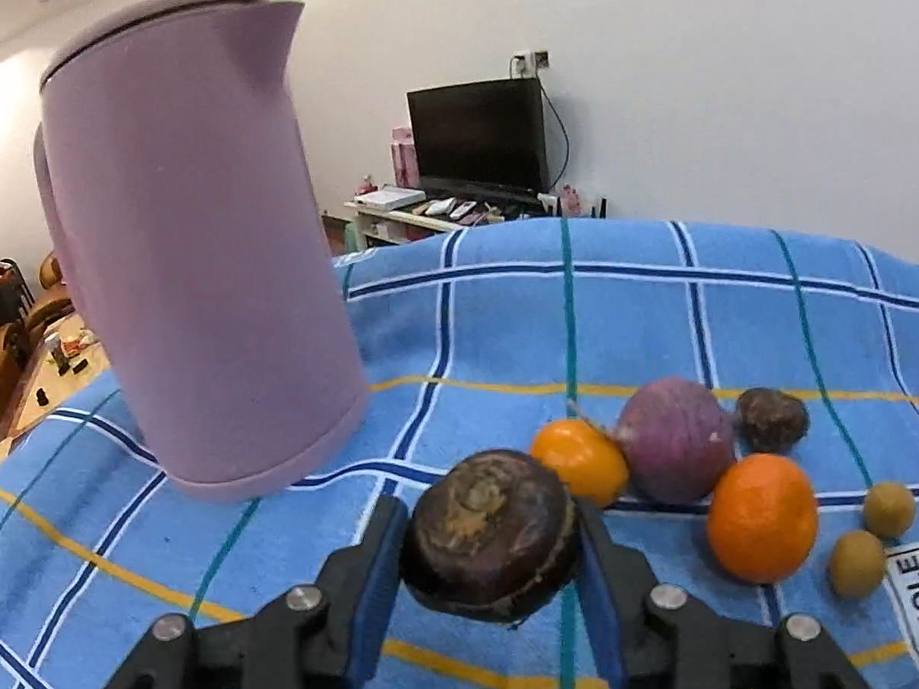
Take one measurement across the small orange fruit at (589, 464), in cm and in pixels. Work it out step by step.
Actual span ≈ 4.0 cm
Opposite edges: (547, 425), (622, 494)
Span in pixels = √((622 − 547)² + (494 − 425)²) = 102 px
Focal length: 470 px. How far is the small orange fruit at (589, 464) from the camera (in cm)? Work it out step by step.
Depth = focal length × actual span / span in pixels = 470 × 4.0 / 102 = 18.4 cm
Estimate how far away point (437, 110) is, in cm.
172.8
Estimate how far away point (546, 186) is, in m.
1.56
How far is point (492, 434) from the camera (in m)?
0.22
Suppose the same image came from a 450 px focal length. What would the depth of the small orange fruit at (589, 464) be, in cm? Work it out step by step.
Depth = focal length × actual span / span in pixels = 450 × 4.0 / 102 = 17.6 cm
